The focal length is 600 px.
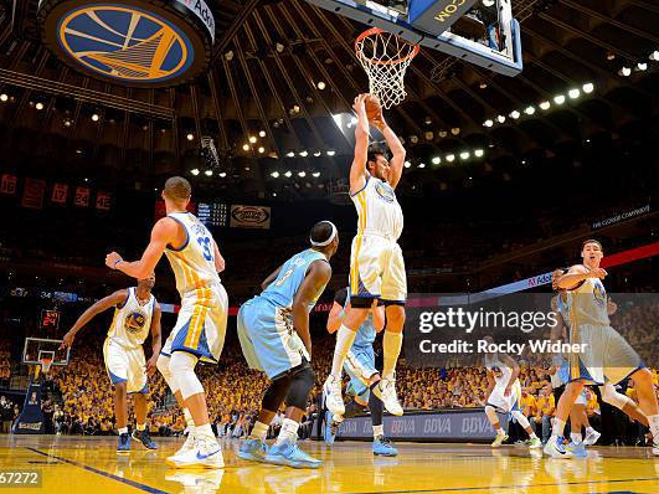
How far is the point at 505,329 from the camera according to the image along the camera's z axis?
90.6ft

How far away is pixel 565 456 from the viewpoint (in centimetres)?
578

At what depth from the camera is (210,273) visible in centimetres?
428

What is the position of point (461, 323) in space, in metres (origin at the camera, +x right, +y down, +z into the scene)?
(6.28, 3.64, 28.60)

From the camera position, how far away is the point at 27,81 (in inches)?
733

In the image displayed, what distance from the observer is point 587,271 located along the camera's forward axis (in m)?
5.95

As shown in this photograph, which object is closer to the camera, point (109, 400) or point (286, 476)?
point (286, 476)

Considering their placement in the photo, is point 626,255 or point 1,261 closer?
point 626,255

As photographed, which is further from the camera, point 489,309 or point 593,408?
point 489,309

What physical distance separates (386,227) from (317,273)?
977 millimetres

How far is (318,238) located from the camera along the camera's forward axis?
16.0 ft

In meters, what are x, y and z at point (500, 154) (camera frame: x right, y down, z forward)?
(6.67, -3.60, 23.30)

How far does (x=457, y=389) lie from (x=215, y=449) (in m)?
14.3

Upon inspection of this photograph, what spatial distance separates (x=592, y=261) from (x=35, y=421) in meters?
16.2

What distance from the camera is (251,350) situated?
4.56m

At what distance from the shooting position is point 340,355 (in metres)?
5.33

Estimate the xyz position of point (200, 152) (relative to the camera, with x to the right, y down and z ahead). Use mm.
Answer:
(-5068, -3730, 23654)

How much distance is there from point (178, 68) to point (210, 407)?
14.5 meters

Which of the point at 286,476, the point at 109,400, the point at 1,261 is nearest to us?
the point at 286,476

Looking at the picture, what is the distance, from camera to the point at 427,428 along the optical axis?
13.7 metres

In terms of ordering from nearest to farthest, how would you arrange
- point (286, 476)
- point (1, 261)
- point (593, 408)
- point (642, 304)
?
point (286, 476), point (593, 408), point (642, 304), point (1, 261)

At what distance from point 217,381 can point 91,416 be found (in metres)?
7.27

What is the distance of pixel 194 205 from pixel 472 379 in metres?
16.3
